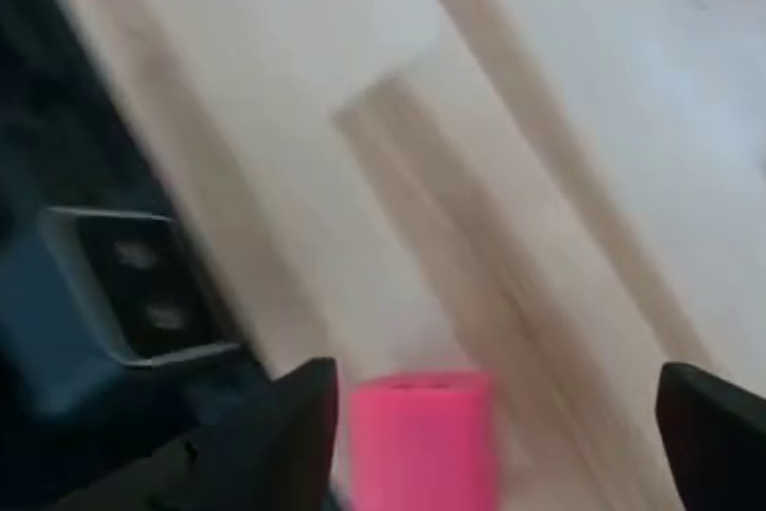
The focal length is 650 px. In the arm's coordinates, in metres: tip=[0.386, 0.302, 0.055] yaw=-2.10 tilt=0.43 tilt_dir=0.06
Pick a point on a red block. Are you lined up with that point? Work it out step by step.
Red block: pixel (423, 460)
Going straight down, the gripper lands at: (538, 348)
Offset right in the image ≈ -0.021 m
Offset up in the image ≈ -0.020 m
Image right, in the arm's axes = (cos(yaw), sin(yaw)) = (cos(-2.10), sin(-2.10)) = (-0.505, -0.863)
Image up, in the arm's axes = (-sin(yaw), cos(yaw)) = (0.863, -0.505)
Move = offset right · image right + offset up · image up = -0.021 · (-0.505, -0.863) + (-0.020) · (0.863, -0.505) = (-0.007, 0.028) m
New position = tip + move = (0.386, 0.302) + (-0.007, 0.028) = (0.379, 0.330) m
Distance to move = √((-0.007)² + 0.028²) = 0.029 m
Lined up (within 0.02 m)? 0.029 ≥ 0.02, so no
